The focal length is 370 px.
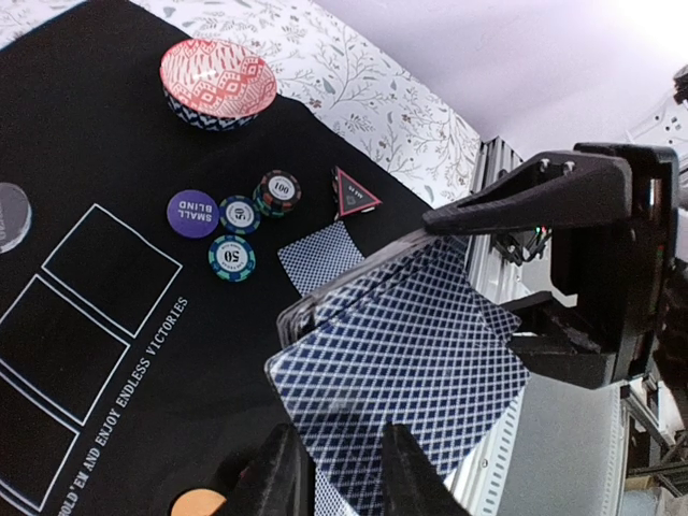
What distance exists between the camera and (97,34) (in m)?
0.309

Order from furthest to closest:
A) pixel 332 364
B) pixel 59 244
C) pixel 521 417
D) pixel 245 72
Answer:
pixel 521 417 > pixel 245 72 > pixel 59 244 > pixel 332 364

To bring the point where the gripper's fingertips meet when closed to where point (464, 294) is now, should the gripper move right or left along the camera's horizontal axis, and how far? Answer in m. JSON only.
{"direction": "right", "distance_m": 0.045}

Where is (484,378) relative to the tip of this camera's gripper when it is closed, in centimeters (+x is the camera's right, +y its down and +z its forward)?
(5.0, -0.8, 2.2)

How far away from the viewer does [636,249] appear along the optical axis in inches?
4.06

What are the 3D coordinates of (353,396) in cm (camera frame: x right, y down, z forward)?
(0.3, 3.9, 9.6)

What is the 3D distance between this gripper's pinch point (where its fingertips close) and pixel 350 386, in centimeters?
1.6

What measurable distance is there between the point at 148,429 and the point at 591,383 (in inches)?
10.48

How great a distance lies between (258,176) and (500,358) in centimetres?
28.9

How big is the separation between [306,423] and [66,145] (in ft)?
1.061

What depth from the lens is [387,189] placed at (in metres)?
0.436

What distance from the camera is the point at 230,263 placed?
29.4 cm

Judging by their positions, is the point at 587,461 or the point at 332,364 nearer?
the point at 332,364

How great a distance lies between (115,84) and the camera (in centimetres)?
30.3

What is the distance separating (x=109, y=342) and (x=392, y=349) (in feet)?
0.722

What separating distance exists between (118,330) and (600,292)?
0.296 metres

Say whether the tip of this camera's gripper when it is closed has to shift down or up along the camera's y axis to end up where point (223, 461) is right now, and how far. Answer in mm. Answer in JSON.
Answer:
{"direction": "down", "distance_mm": 101}

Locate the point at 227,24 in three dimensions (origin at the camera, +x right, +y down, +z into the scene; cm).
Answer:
(-15.9, -32.1, 42.7)

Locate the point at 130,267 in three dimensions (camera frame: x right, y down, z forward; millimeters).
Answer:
(-164, 10, 254)

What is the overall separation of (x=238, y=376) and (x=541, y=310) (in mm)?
216

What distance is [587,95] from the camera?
1.832ft

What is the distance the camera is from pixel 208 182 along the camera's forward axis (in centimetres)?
31.8

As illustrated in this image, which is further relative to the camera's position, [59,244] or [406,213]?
[406,213]

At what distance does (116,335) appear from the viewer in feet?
0.751

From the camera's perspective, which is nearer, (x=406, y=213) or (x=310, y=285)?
(x=310, y=285)

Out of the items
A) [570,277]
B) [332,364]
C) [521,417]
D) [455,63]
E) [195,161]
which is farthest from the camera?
[455,63]

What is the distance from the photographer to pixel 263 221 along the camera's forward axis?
1.091 ft
